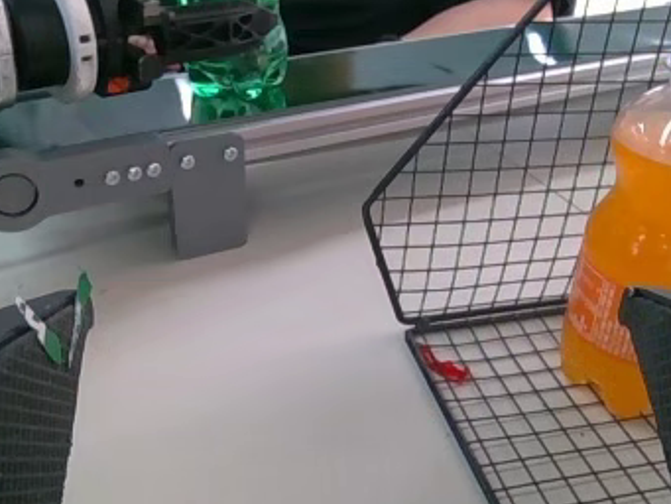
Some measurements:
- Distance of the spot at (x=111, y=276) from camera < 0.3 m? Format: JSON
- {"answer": false}
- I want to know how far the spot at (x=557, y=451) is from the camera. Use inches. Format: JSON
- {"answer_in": 12.3}
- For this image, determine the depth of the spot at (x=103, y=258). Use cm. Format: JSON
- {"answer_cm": 42.4}
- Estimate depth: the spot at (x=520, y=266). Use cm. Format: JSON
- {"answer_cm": 42.2}
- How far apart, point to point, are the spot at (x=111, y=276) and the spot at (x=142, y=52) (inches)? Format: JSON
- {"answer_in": 4.7}
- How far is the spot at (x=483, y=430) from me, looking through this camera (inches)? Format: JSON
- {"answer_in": 12.6}
